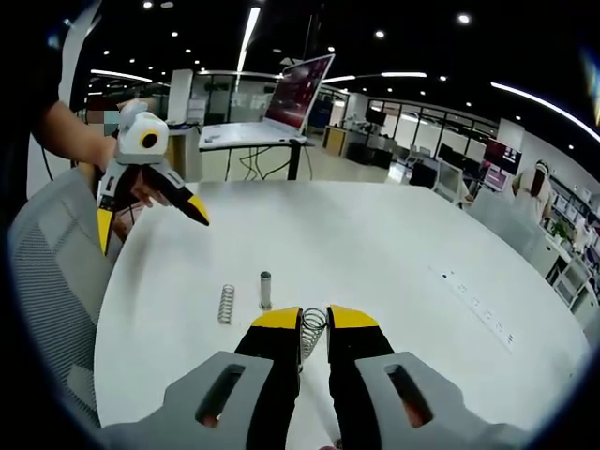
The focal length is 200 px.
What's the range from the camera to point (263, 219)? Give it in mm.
406 millimeters.

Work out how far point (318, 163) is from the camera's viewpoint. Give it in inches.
163.6 inches.

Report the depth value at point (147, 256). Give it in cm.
24.4 centimeters.

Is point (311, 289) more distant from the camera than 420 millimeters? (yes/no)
No.

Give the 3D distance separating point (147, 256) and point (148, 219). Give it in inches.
4.9 inches.

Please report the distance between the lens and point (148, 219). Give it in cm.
32.3 centimeters.

